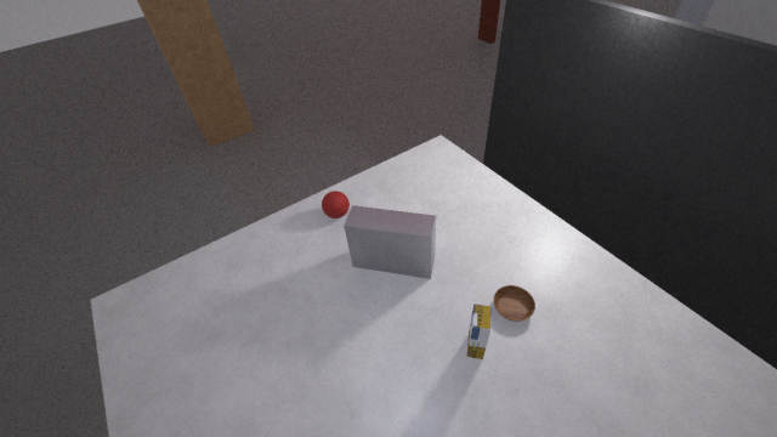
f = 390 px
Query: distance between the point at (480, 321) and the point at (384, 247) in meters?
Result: Roughly 0.203 metres.
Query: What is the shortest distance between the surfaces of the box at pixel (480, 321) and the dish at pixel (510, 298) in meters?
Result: Roughly 0.042 metres.
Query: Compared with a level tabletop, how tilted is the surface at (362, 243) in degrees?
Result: Roughly 90 deg.
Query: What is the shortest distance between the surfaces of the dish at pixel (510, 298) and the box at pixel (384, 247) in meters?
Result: Roughly 0.111 metres.
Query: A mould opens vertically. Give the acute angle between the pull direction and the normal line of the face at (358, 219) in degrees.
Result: Roughly 0 deg.
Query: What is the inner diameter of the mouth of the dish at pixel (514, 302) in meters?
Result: Roughly 0.062 metres.
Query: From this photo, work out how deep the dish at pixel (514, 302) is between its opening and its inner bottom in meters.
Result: Roughly 0.014 metres.
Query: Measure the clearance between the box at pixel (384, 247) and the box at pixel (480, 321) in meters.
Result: Roughly 0.118 metres.
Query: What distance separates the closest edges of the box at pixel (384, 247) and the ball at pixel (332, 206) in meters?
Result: Roughly 0.077 metres.
